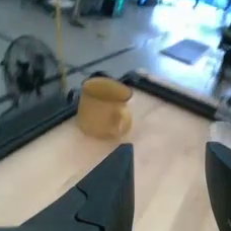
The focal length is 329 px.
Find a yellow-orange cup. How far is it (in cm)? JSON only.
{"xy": [104, 105], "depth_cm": 67.1}
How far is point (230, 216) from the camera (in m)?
0.085
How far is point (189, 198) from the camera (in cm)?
60.1
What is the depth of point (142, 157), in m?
0.682
